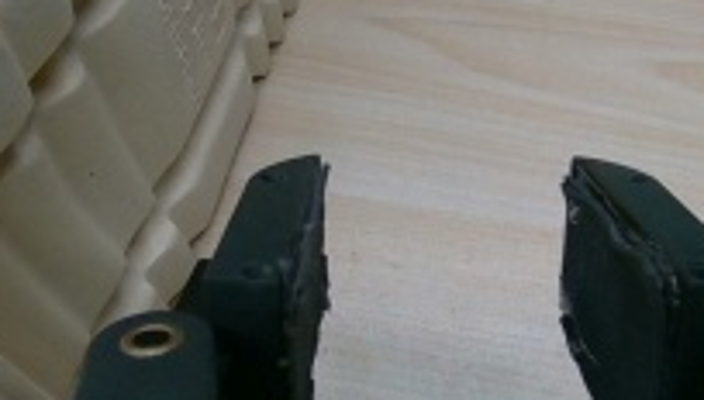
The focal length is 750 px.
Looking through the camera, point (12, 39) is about ten centimetres away.
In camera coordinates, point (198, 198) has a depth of seventeen centimetres.
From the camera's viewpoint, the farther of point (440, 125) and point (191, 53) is point (440, 125).
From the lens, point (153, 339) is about seven centimetres away.
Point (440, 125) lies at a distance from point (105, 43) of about ten centimetres.
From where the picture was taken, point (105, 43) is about thirteen centimetres away.
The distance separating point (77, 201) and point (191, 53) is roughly four centimetres.
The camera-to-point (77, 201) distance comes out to thirteen centimetres.
